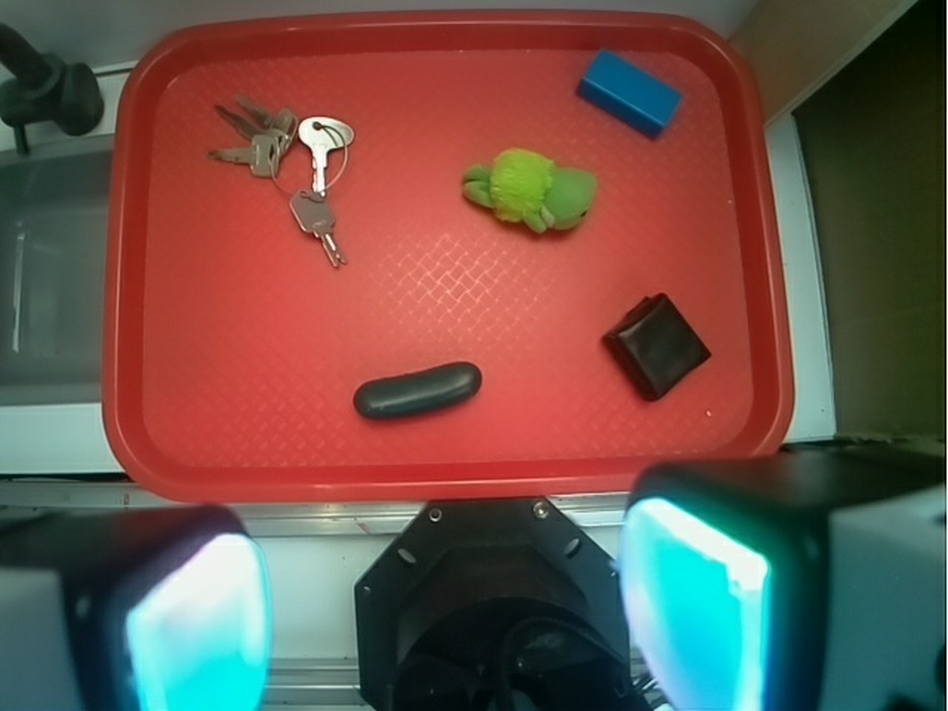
[request] Would a ruler show the plastic pickle as wider than 1 cm?
[reply] Yes.
[request] Would a ruler show the black box as wider than 2 cm?
[reply] Yes.
[request] what's the real distance the blue block seen at [630, 92] to the red tray seen at [150, 267]
Tell me briefly.
[reply] About 30.4 cm.
[request] Let me know the length of the blue block. Answer in a sentence.
[reply] That's around 5.8 cm.
[request] Say how far the plastic pickle seen at [418, 391] is from the green plush toy seen at [532, 191]. Answer in a sentence.
[reply] I get 12.3 cm.
[request] Give me a length estimate for the plastic pickle. Answer in a sentence.
[reply] It's 7.0 cm long.
